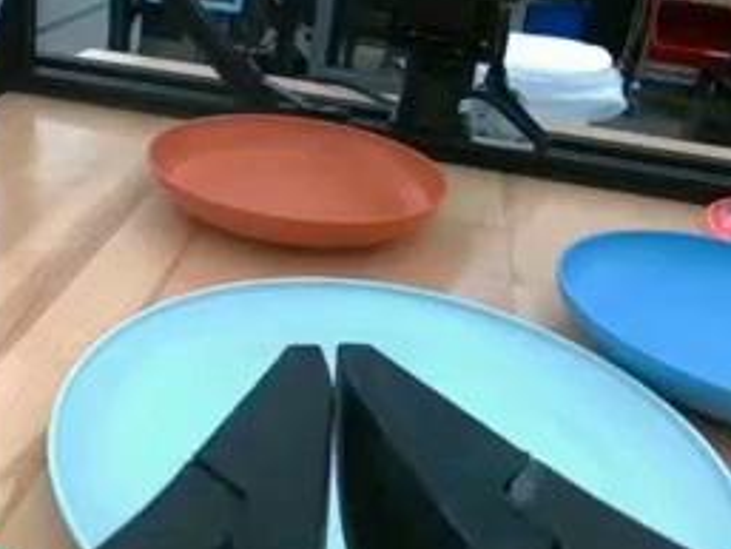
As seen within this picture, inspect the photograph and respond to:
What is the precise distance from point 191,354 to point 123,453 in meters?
0.074

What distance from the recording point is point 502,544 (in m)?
0.064

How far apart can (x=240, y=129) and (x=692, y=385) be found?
0.363 metres

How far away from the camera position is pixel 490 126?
0.767 meters

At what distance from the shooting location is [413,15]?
699 millimetres

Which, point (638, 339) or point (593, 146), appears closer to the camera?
point (638, 339)

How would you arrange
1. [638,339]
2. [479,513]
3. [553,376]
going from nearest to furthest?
1. [479,513]
2. [553,376]
3. [638,339]

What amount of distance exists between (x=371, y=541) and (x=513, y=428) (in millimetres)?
322

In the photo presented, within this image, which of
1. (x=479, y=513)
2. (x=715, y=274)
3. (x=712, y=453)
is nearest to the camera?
(x=479, y=513)

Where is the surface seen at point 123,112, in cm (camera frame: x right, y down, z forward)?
(-20.3, -13.6, 74.5)

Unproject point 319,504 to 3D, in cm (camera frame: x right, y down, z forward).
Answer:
(-0.4, 1.7, 6.9)

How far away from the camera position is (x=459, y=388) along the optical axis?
424 millimetres

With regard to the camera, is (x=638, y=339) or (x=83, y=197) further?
(x=83, y=197)

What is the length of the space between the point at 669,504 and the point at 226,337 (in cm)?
19.5

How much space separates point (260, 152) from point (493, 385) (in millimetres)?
297

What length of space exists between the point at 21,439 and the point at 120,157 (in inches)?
13.27

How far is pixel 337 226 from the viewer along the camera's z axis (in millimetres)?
523

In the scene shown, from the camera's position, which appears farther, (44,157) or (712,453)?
(44,157)

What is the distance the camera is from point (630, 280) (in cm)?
54.8

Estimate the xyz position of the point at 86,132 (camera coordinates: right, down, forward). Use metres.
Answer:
(-0.217, -0.110, 0.687)

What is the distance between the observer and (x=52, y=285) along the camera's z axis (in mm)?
461

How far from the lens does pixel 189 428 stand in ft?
1.182

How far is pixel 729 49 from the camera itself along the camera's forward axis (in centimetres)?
370.7
